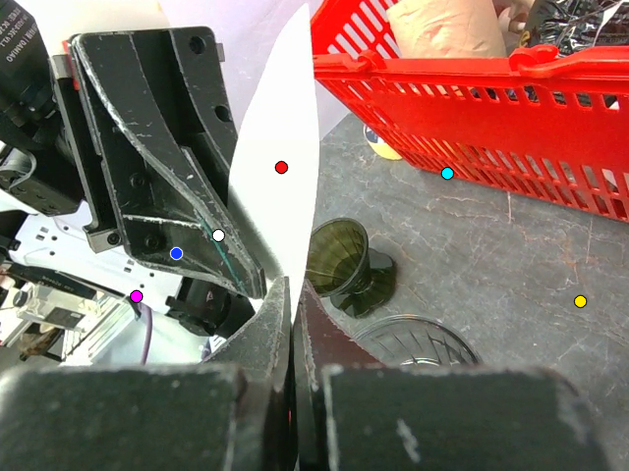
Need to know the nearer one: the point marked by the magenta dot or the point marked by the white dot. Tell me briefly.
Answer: The point marked by the white dot is in front.
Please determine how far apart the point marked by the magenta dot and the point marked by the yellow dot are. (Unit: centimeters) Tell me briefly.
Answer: About 48.1 cm, straight-line.
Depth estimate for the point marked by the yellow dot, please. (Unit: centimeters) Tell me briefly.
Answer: Roughly 39.5 cm.
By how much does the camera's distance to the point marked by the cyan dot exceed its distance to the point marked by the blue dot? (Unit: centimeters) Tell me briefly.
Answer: Just about 35.0 cm.
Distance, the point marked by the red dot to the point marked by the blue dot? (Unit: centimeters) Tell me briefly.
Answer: Just about 8.4 cm.
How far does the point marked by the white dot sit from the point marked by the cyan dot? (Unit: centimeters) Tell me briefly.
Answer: Around 44.0 cm, point to point.
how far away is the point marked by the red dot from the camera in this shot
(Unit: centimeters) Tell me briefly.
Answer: Roughly 13.6 cm.
